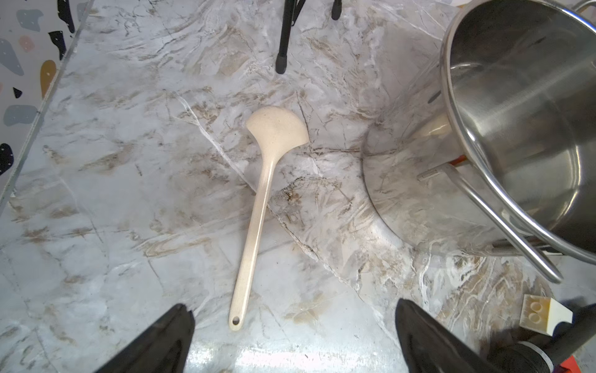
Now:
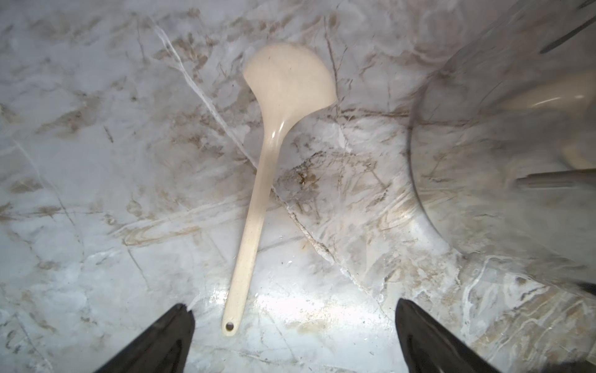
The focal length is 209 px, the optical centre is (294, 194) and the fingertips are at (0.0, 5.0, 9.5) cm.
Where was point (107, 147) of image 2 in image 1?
[137, 179]
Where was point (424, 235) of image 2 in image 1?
[382, 234]
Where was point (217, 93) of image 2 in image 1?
[224, 139]
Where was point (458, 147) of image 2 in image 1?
[394, 167]
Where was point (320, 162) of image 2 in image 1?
[301, 184]
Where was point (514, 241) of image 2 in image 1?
[444, 223]
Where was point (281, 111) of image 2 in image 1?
[274, 147]
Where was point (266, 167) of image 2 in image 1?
[264, 188]
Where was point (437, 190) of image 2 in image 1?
[386, 199]
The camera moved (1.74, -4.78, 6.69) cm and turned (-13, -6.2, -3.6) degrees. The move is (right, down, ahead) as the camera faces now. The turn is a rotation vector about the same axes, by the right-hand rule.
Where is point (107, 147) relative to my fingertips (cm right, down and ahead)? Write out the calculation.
In image 1: (137, 179)
Lens distortion: small
Without the rotation = (137, 179) rotated by (13, 6.2, 3.6) degrees = (166, 123)
Disparity in x = 166 - 107 = 59 px
Pixels from centre = 166 - 294 = -128 px
Depth = (focal length · move right - pixels from centre · move ahead) / disparity = (209 · 1.74 - (-128) · 6.69) / 59 = (363.66 - (-856.32)) / 59 = 1219.98 / 59 = 20.7 cm
Right of the camera ≈ -18.5 cm
Down from the camera ≈ -4.4 cm
Offset = (right, down, depth) - fingertips = (-18.5, -4.4, 20.7) - (0.0, 5.0, 9.5) = (-18.5, -9.4, 11.2) cm
Between the fingers? no
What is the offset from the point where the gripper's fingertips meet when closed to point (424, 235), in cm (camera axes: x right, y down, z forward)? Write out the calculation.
In image 1: (382, 234)
Lens distortion: small
Without the rotation = (382, 234) rotated by (13, 6.2, 3.6) degrees = (407, 193)
Disparity in y = 193 - 235 = -42 px
Pixels from centre = 193 - 194 = -1 px
Depth = (focal length · move down - pixels from centre · move ahead) / disparity = (209 · (-4.78) - (-1) · 6.69) / (-42) = (-999.02 - (-6.69)) / (-42) = -992.33 / (-42) = 23.6 cm
Right of the camera ≈ 14.7 cm
Down from the camera ≈ 4.3 cm
Offset = (right, down, depth) - fingertips = (14.7, 4.3, 23.6) - (0.0, 5.0, 9.5) = (14.7, -0.7, 14.1) cm
Between the fingers? no
